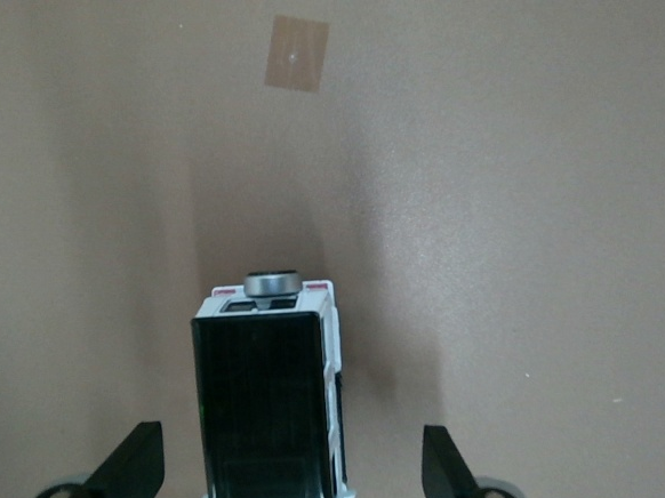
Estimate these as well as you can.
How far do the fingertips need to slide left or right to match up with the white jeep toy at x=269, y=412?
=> left: 0.7 centimeters
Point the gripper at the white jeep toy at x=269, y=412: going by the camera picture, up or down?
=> up
